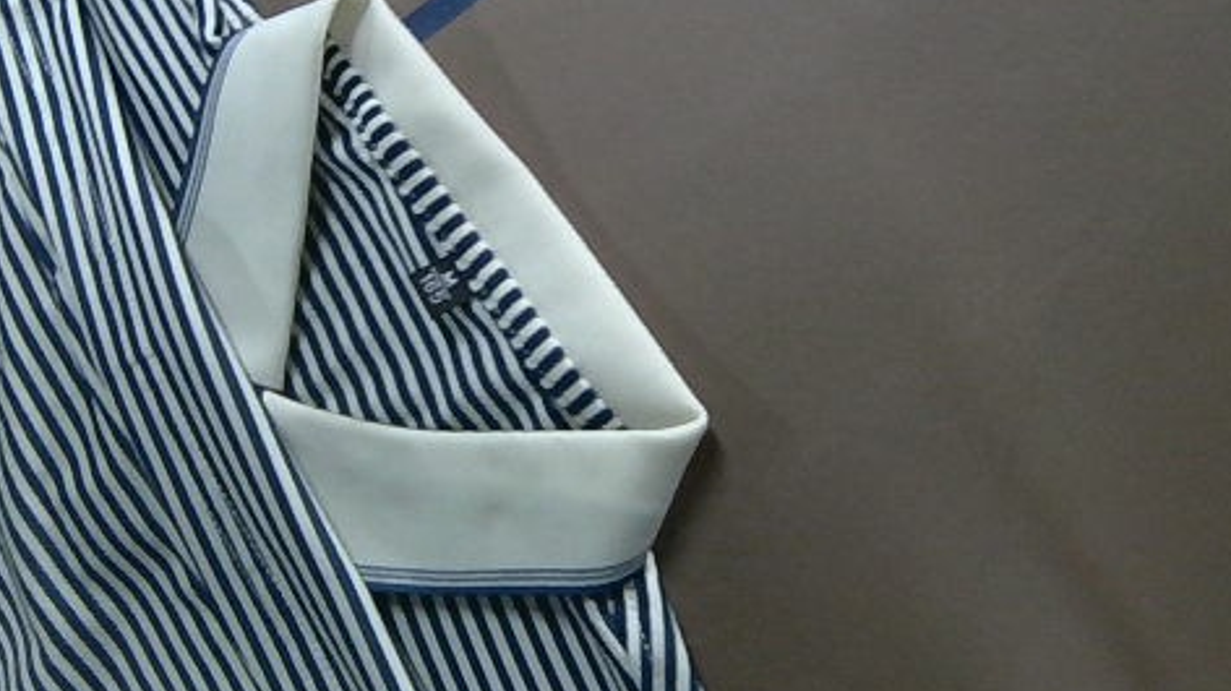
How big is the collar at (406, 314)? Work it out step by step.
True size: about 17.6 cm
Edges: (222, 53), (597, 583)
Apparent size = sqrt((597 - 222)^2 + (583 - 53)^2) = 649 px
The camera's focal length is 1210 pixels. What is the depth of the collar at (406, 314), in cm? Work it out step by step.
Depth = focal length * true size / apparent size = 1210 * 17.6 / 649 = 32.8 cm
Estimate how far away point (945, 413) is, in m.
0.292
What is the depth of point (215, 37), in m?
0.344
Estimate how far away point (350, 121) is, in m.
0.332
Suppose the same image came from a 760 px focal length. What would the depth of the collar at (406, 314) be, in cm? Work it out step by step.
Depth = focal length * true size / apparent size = 760 * 17.6 / 649 = 20.6 cm
